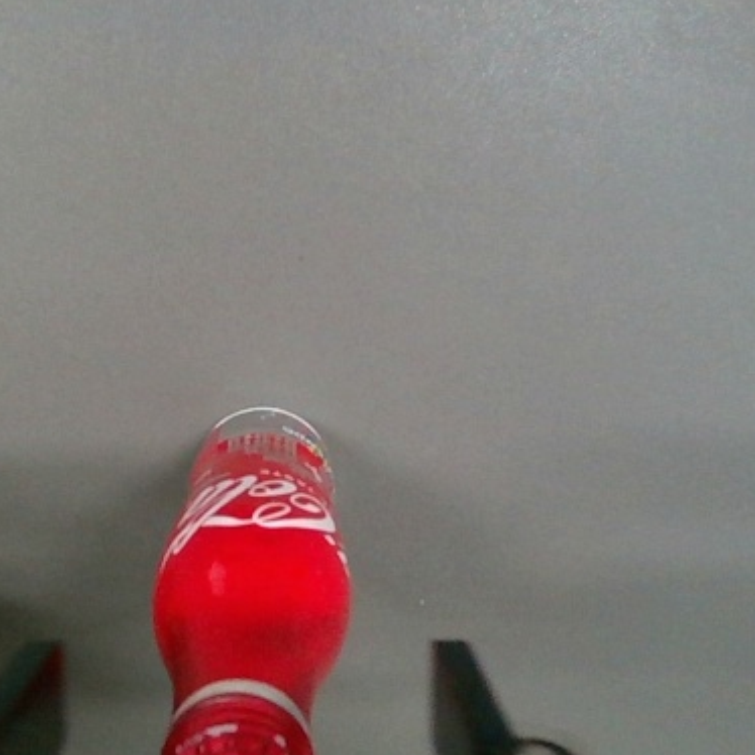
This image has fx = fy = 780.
- Where does the coke bottle sit laterally compared with the fingertips?
- 2 mm right
- Up or down from the gripper's aim in the wrist cam: how far to the coke bottle?
- 3 mm up
